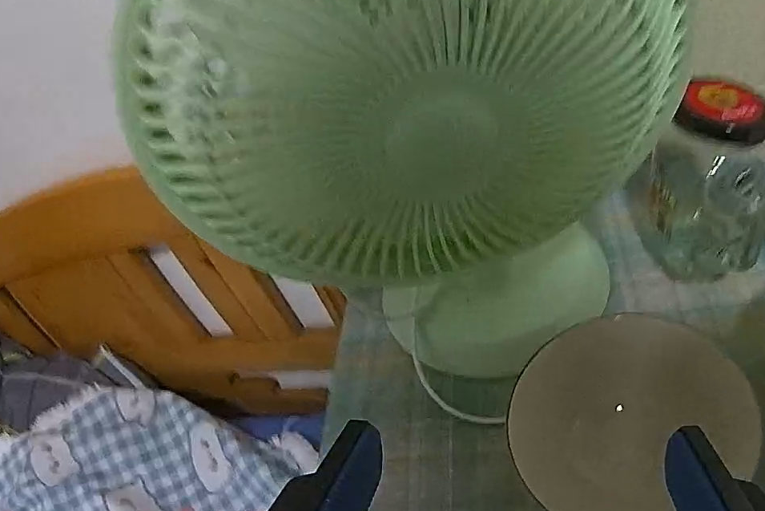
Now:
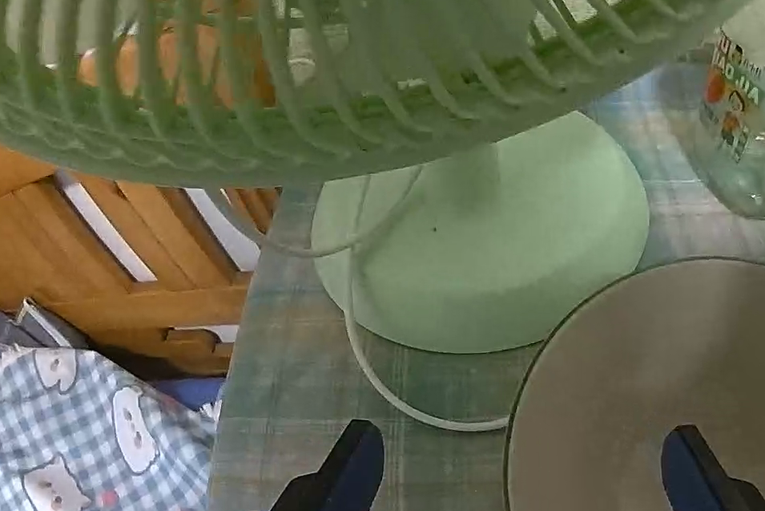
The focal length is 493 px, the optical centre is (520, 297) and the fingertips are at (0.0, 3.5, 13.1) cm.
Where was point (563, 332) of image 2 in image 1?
[537, 358]
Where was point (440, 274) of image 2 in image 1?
[472, 330]
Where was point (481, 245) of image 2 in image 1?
[497, 311]
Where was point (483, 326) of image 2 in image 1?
[501, 360]
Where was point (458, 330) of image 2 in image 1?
[485, 363]
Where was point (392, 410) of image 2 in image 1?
[444, 414]
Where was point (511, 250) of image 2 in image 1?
[517, 312]
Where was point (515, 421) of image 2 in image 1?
[509, 419]
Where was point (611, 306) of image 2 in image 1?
[564, 343]
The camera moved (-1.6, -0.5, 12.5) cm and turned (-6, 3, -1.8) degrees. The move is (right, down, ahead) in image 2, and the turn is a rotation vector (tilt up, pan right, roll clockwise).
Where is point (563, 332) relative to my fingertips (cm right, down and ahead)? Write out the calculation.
In image 1: (537, 358)
Lens distortion: small
With the camera's turn undone = (537, 358) rotated by (6, -3, 1.8) degrees = (510, 306)
Parallax in x = 510 - 563 = -53 px
Pixels from centre = 510 - 520 = -10 px
Depth = (focal length · move right - pixels from centre · move ahead) / parallax = (493 · (-1.6) - (-10) · 12.5) / (-53) = (-788.8 - (-125)) / (-53) = -663.8 / (-53) = 12.5 cm
Right of the camera = (x - centre x) · depth / focal length = (563 - 520) · 12.5 / 493 = 1.1 cm
Down from the camera = (y - centre y) · depth / focal length = (332 - 297) · 12.5 / 493 = 0.9 cm
Offset = (right, down, depth) - fingertips = (1.1, 0.9, 12.5) - (0.0, 3.5, 13.1) = (1.1, -2.6, -0.6) cm
Between the fingers? no
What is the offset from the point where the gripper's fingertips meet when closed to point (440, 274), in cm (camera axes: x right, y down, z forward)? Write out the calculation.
In image 1: (472, 330)
Lens distortion: small
With the camera's turn undone = (472, 330) rotated by (6, -3, 1.8) degrees = (446, 276)
Parallax in x = 446 - 440 = 6 px, too small to triangulate
Depth by eye ≈ 20.4 cm
Right of the camera = (x - centre x) · depth / focal length = (440 - 520) · 20.4 / 493 = -3.3 cm
Down from the camera = (y - centre y) · depth / focal length = (274 - 297) · 20.4 / 493 = -1.0 cm
Offset = (right, down, depth) - fingertips = (-3.3, -1.0, 20.4) - (0.0, 3.5, 13.1) = (-3.3, -4.5, 7.3) cm
Between the fingers? no
